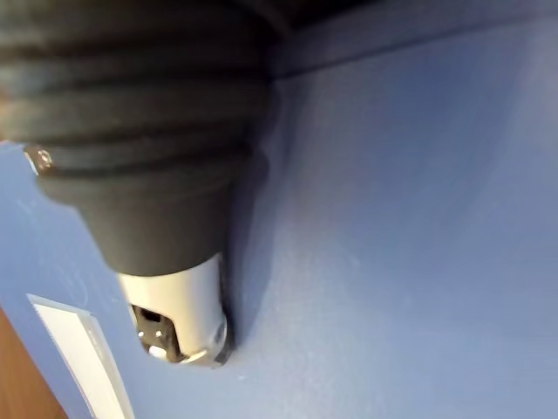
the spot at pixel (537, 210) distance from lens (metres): 0.083
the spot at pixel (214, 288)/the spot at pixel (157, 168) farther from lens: spot at pixel (214, 288)
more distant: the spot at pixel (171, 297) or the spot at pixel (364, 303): spot at pixel (364, 303)
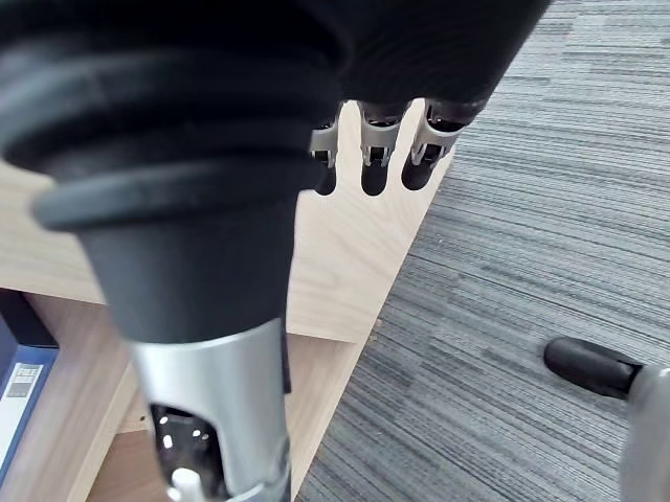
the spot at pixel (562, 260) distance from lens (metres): 0.525
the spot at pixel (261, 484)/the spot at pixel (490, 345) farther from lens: spot at pixel (490, 345)
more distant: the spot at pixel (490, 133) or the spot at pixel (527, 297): spot at pixel (490, 133)
